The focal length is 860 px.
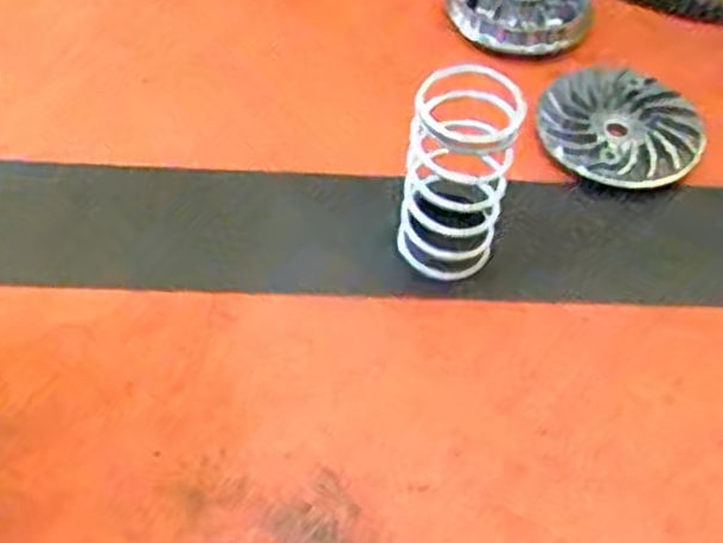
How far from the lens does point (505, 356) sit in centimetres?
50.8

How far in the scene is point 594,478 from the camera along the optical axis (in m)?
0.466

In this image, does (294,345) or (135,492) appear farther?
(294,345)

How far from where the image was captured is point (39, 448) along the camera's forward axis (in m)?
0.463

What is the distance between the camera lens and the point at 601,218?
0.595 metres

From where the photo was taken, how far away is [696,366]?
50.2 cm

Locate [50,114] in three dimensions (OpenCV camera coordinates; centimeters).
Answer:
(-25.9, -13.1, 71.7)

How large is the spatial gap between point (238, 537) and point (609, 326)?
24.9cm

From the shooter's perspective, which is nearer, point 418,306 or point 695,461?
point 695,461

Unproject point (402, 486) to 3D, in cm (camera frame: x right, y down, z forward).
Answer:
(2.2, 11.4, 45.7)

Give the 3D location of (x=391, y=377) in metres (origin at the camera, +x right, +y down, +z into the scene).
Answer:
(0.017, 0.061, 0.496)

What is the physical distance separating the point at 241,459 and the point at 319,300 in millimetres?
110

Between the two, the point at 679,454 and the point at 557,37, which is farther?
the point at 557,37

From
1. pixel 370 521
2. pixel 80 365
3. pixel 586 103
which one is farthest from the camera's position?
pixel 586 103

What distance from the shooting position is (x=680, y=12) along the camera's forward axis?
71.5 centimetres

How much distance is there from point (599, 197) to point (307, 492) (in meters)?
0.287

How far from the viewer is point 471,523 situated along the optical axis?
44.8cm

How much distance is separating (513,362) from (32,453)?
273 mm

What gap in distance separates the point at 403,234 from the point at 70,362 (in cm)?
20.9

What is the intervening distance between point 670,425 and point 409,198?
0.644ft

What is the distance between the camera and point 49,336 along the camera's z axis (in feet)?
1.635

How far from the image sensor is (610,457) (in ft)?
1.557

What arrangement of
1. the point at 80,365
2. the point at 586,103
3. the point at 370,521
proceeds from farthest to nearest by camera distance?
the point at 586,103 → the point at 80,365 → the point at 370,521
